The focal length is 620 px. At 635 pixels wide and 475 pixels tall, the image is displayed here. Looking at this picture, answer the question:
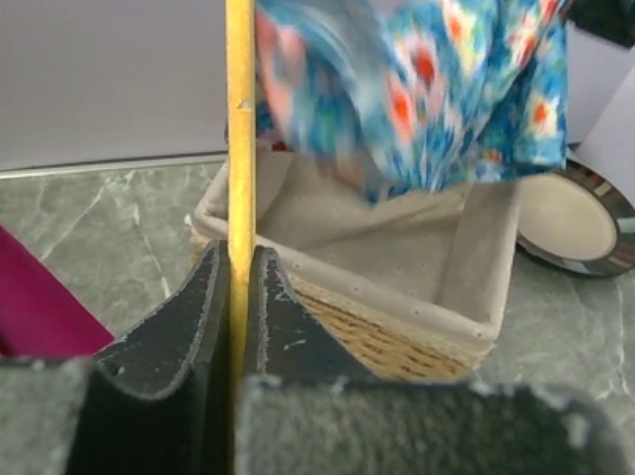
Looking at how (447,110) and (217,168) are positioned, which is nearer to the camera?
(447,110)

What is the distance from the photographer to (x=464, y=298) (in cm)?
56.4

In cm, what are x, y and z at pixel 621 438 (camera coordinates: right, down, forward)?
(30.1, 19.8, 64.7)

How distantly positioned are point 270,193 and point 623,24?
383 mm

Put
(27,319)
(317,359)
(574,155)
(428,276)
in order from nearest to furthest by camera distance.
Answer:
(317,359) → (27,319) → (428,276) → (574,155)

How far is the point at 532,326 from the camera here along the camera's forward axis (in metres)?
0.716

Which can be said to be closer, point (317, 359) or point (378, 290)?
point (317, 359)

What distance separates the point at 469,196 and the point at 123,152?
434 millimetres

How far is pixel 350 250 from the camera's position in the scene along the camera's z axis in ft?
2.343

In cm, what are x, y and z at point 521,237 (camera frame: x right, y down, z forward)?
(25.2, -0.1, 78.3)

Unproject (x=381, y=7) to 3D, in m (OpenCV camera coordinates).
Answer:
(0.075, -0.270, 0.705)

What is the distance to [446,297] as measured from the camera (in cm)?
64.6

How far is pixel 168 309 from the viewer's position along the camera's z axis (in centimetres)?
10.1

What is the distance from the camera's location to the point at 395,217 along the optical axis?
76.4 centimetres

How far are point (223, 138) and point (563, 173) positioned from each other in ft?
1.579

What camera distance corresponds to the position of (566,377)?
2.238ft

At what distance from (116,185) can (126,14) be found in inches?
8.14

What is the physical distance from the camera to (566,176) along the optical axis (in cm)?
88.6

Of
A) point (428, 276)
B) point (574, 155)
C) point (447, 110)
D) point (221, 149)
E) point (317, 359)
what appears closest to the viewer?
point (317, 359)

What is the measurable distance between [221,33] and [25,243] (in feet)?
1.032

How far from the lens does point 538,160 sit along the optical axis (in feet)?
1.575

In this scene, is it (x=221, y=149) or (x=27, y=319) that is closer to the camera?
(x=27, y=319)

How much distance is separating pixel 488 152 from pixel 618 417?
0.340 meters
